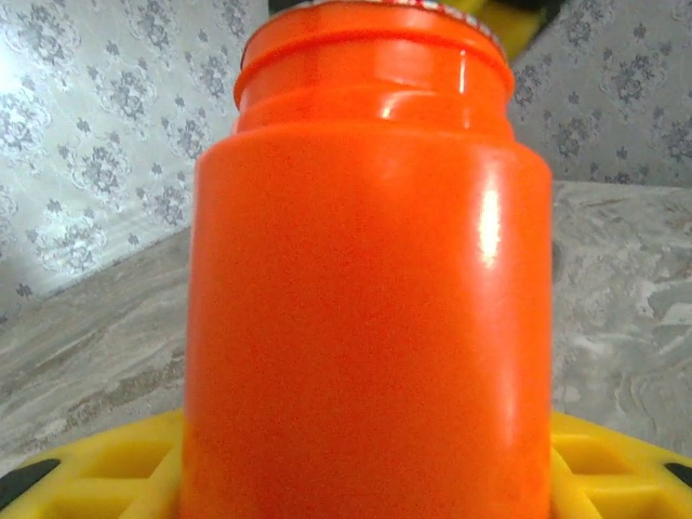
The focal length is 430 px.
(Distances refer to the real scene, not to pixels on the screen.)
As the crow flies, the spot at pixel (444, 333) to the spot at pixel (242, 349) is 23 millimetres.
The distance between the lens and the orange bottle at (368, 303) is 47 millimetres.
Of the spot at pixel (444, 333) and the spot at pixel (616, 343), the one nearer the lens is the spot at pixel (444, 333).
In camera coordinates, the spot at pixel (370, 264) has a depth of 47 millimetres.
